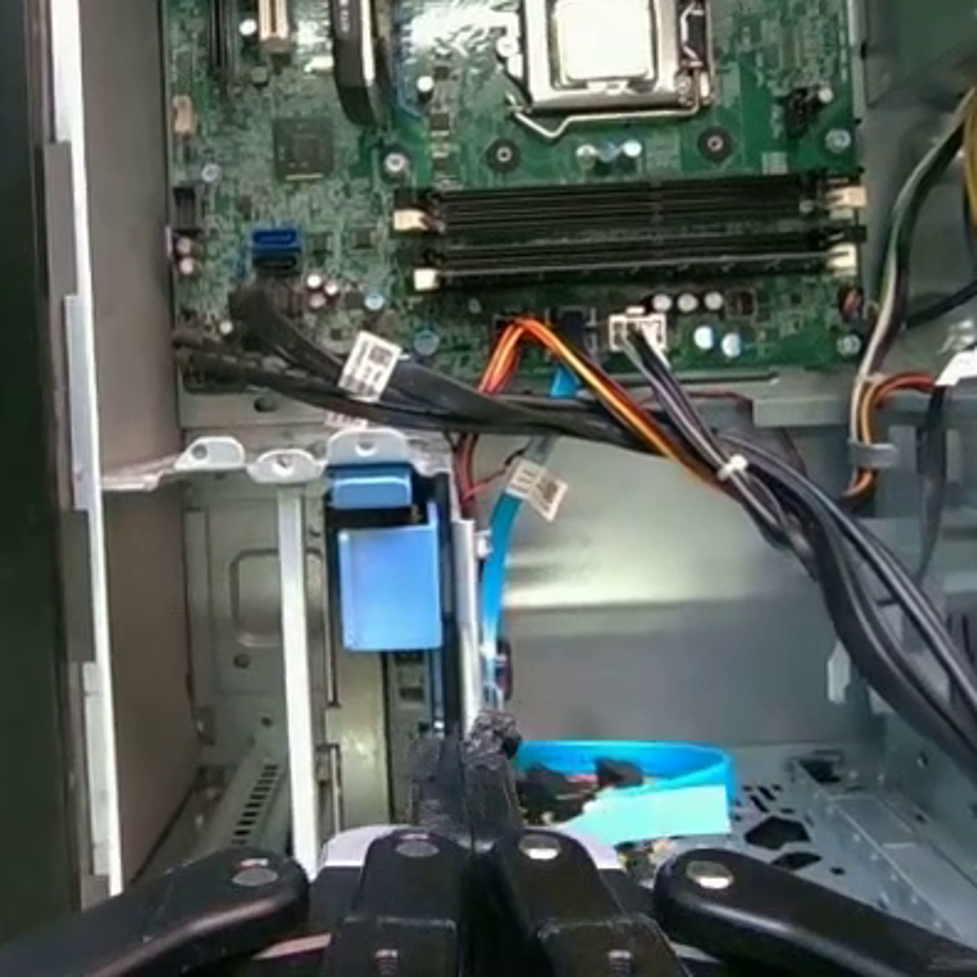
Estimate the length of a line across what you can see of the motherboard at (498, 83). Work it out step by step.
Physical size ≈ 24.4 cm
Opposite edges: (168, 86), (852, 80)
Size in pixels = √((852 - 168)² + (86 - 80)²) = 684 px
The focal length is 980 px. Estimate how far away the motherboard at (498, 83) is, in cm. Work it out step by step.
Distance from the camera = focal length · physical size / size in pixels = 980 · 24.4 / 684 = 35.0 cm
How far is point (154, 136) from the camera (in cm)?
34.2
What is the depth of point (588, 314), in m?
0.338
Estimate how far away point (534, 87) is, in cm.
34.4
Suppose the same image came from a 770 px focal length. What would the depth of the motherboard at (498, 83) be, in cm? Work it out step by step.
Distance from the camera = focal length · physical size / size in pixels = 770 · 24.4 / 684 = 27.5 cm
